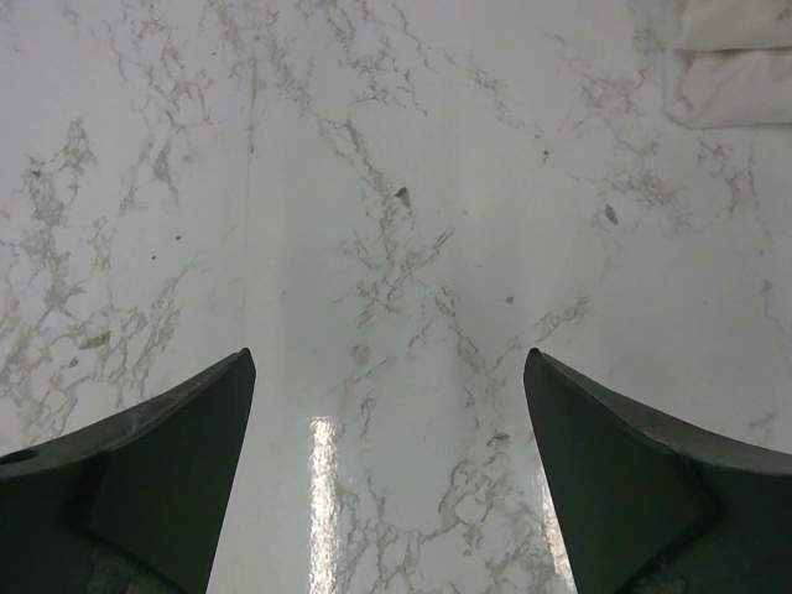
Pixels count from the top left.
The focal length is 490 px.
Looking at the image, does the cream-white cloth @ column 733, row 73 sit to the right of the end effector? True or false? True
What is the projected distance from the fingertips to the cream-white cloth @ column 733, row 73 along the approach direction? 18.8 centimetres
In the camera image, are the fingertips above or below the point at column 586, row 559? Above
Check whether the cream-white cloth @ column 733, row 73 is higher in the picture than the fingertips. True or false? True
